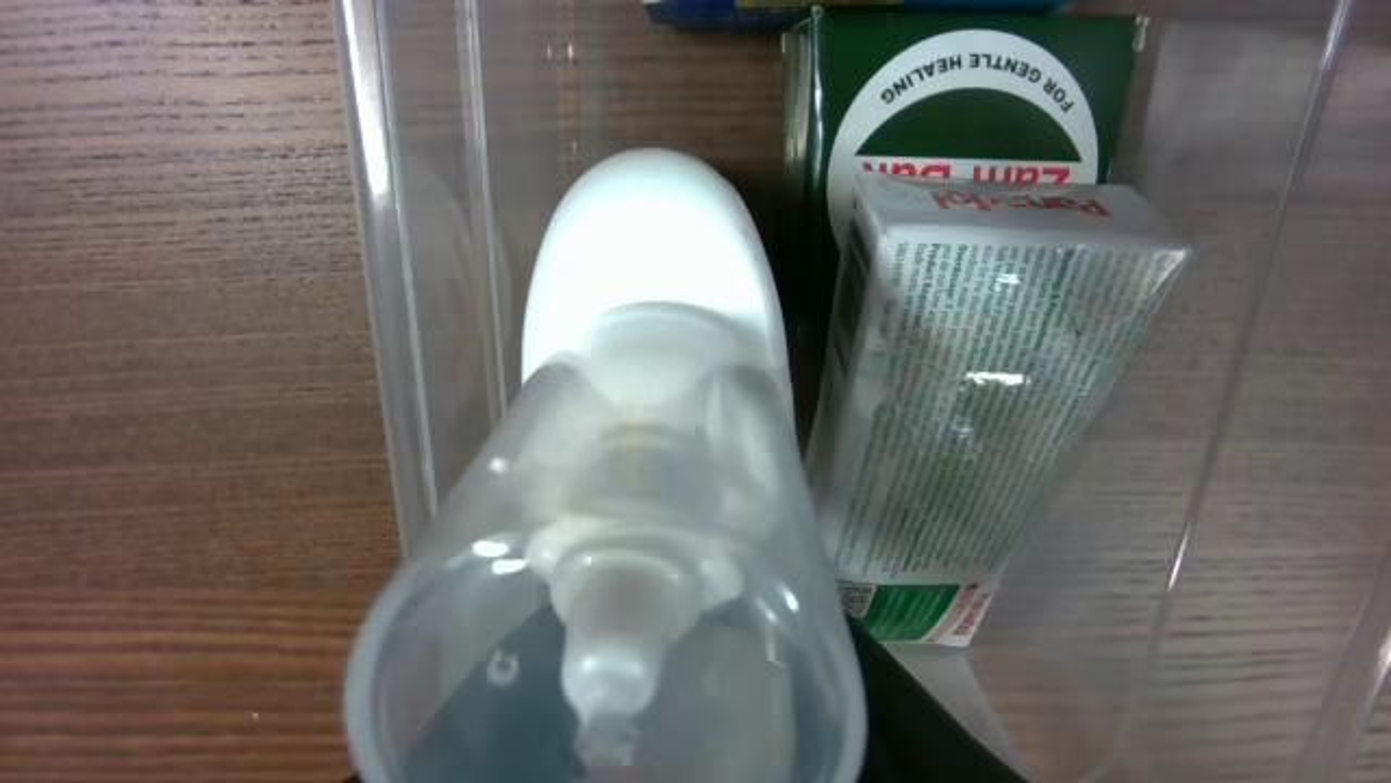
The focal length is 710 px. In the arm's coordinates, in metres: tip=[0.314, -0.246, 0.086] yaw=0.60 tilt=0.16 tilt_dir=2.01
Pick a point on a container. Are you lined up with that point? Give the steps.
Container: pixel (1176, 660)
Going straight down, the gripper lands at: (684, 413)
Error right in the picture ≈ 0.153 m
Error up in the picture ≈ -0.081 m
Picture right, in the arm's axes = (cos(yaw), sin(yaw)) = (cos(0.60), sin(0.60)) = (0.825, 0.565)
Picture up, in the arm's axes = (-sin(yaw), cos(yaw)) = (-0.565, 0.825)
Move = error right × picture right + error up × picture up = 0.153 × (0.825, 0.565) + (-0.081) × (-0.565, 0.825) = (0.172, 0.020) m
Target = tip + move = (0.314, -0.246) + (0.172, 0.020) = (0.486, -0.226) m
Distance to move = √(0.172² + 0.020²) = 0.173 m
Lined up (within 0.02 m)? 0.173 ≥ 0.02, so no
